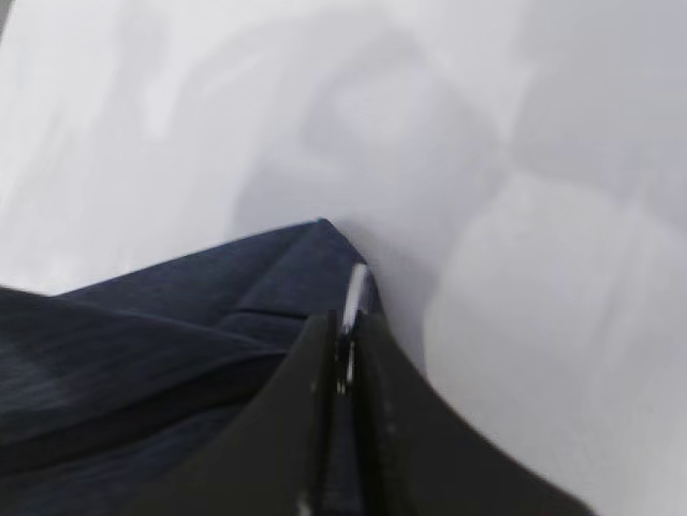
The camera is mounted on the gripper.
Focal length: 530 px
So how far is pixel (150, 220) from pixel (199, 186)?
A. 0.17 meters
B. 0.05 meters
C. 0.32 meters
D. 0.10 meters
B. 0.05 meters

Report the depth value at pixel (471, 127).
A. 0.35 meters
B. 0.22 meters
B. 0.22 meters

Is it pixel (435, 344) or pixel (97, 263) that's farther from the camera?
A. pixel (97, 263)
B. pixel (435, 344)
A. pixel (97, 263)

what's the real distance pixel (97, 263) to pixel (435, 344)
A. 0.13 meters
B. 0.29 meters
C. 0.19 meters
B. 0.29 meters

